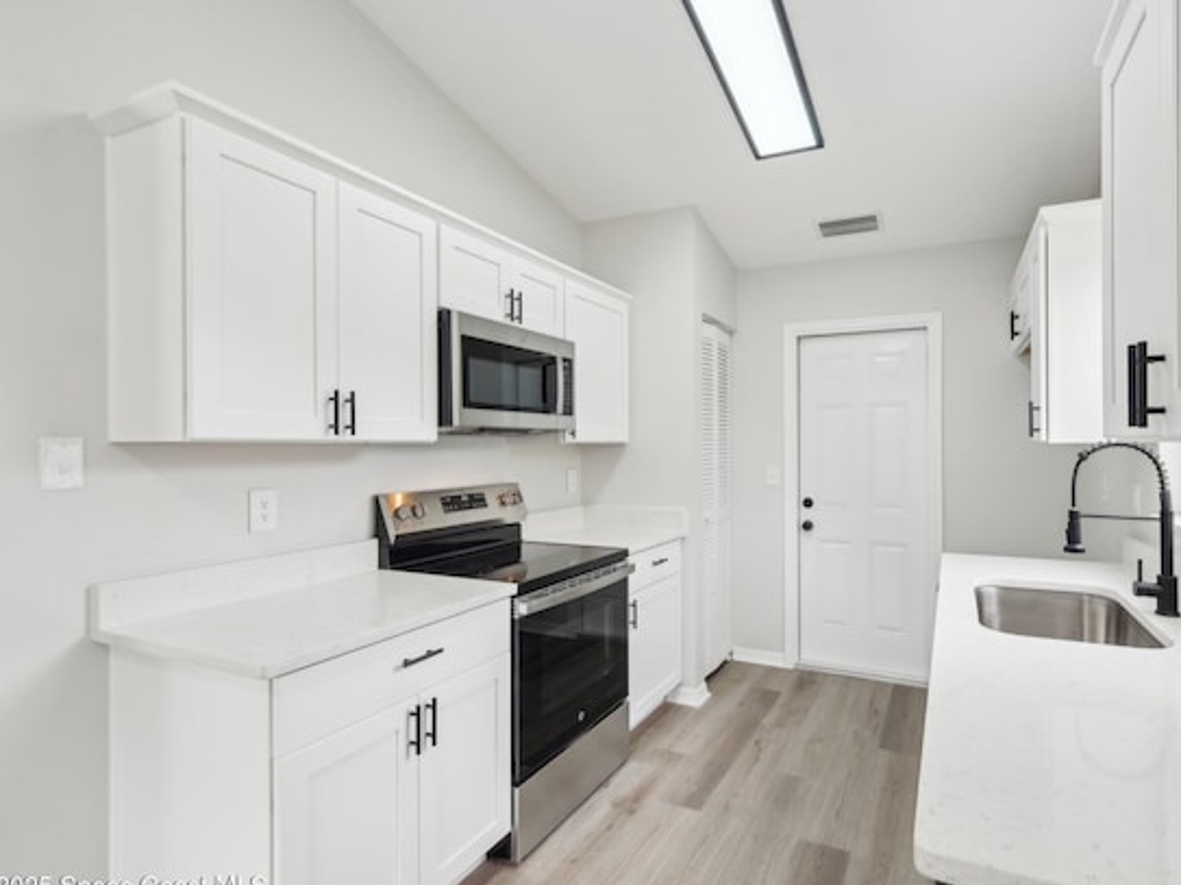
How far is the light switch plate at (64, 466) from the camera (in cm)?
153.9
